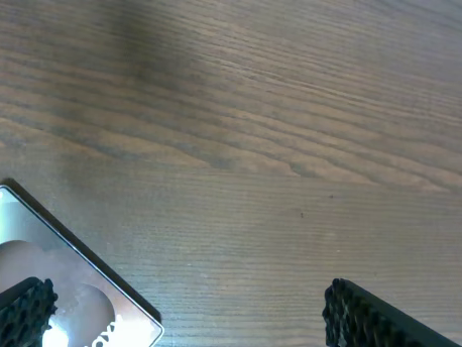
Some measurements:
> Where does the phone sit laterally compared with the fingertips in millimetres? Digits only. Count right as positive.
-128
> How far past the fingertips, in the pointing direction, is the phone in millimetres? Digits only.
111
